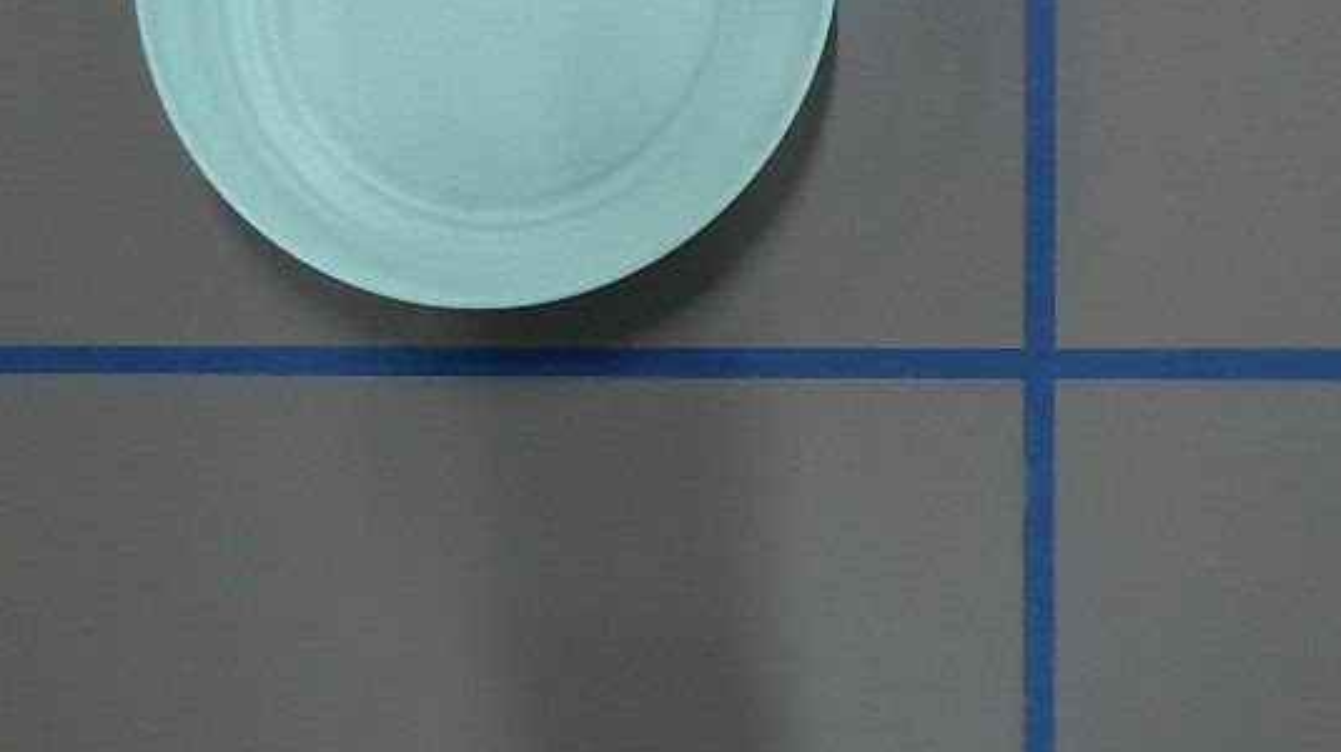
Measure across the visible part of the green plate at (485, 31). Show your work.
Physical size ≈ 22.2 cm
Edges: (144, 41), (823, 41)
Size in the image = 823 − 144 = 679 px
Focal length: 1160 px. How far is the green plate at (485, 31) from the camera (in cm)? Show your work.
Depth = focal length × physical size / size in the image = 1160 × 22.2 / 679 = 37.9 cm
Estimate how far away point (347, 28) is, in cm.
39.6
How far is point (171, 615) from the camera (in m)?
0.406
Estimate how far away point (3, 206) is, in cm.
41.2
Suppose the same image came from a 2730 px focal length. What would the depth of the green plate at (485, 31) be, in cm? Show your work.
Depth = focal length × physical size / size in the image = 2730 × 22.2 / 679 = 89.3 cm
